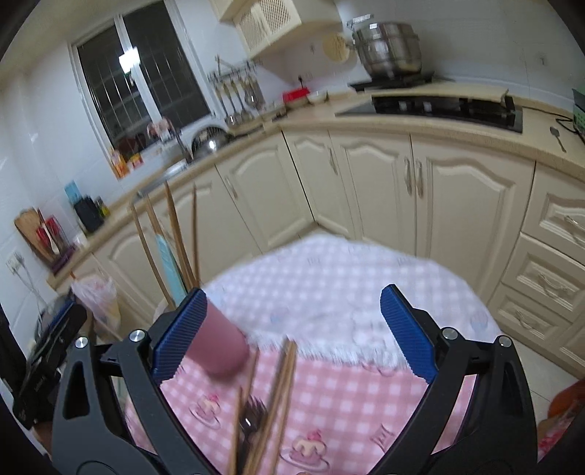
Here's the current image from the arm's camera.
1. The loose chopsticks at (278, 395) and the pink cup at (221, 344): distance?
3.7 inches
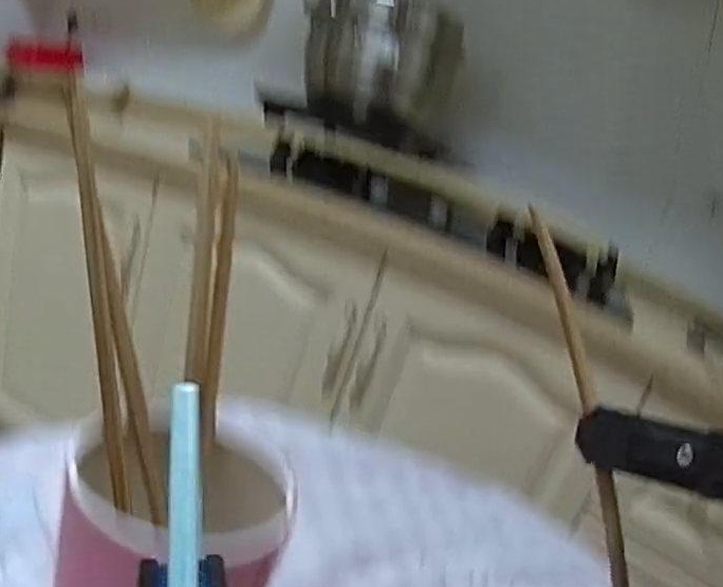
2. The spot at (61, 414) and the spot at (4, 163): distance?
21.2 inches
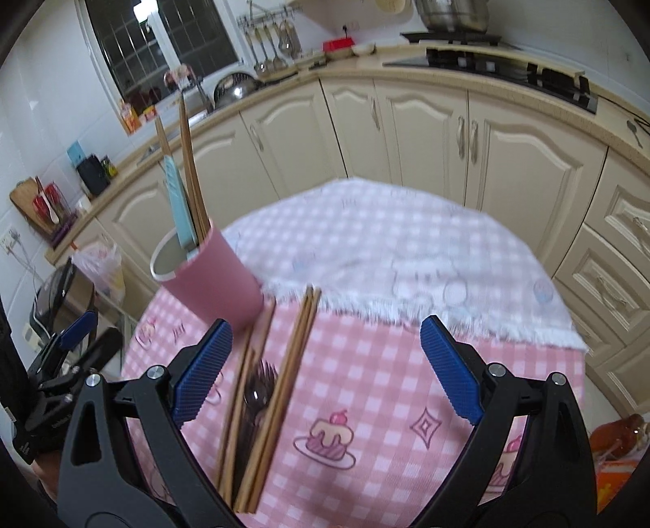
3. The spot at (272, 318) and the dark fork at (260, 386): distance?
3.1 inches
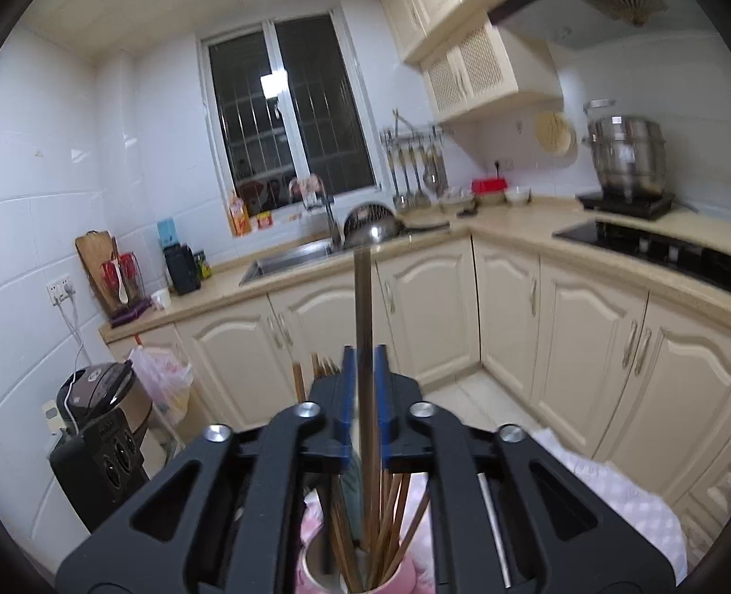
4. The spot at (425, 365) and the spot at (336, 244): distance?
29.1 inches
